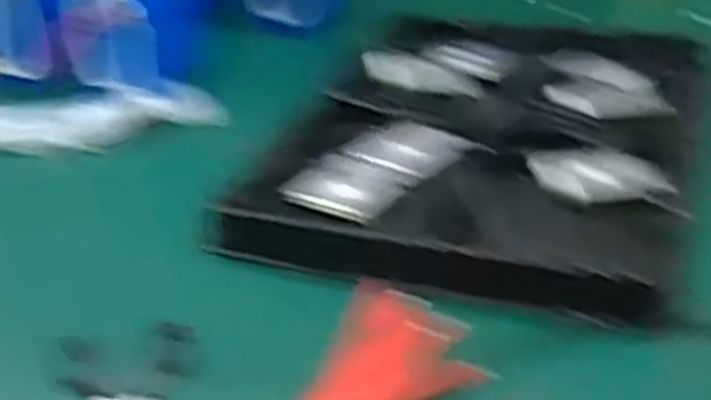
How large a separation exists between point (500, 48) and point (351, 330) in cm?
47.6

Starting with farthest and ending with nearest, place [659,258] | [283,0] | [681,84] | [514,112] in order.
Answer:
[283,0]
[681,84]
[514,112]
[659,258]

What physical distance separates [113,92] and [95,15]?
0.264 feet

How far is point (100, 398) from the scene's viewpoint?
59.0cm

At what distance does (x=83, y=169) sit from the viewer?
88.3 centimetres

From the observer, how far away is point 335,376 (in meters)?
0.607

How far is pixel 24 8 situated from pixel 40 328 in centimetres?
41.2

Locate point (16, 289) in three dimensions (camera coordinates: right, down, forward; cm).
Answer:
(-28.1, 7.4, 77.6)

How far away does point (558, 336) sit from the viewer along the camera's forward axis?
636 mm

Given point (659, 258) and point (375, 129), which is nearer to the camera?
point (659, 258)

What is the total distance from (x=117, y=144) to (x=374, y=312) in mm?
384

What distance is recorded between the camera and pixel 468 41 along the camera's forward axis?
40.56 inches

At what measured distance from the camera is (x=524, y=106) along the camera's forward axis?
2.905 feet

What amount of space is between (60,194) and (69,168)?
3.9cm

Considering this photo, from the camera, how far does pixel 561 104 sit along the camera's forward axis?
3.089ft

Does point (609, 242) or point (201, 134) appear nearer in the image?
point (609, 242)

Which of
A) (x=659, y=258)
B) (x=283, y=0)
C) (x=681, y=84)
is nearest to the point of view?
(x=659, y=258)

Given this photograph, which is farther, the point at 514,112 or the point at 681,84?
the point at 681,84

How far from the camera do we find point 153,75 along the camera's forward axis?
98.9 centimetres

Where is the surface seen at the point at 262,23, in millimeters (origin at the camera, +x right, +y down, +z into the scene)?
(-114, -216, 1162)

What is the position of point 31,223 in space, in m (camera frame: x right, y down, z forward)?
(-0.285, 0.021, 0.823)

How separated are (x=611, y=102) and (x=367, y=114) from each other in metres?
0.238

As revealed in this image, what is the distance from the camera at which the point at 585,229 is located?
752 millimetres
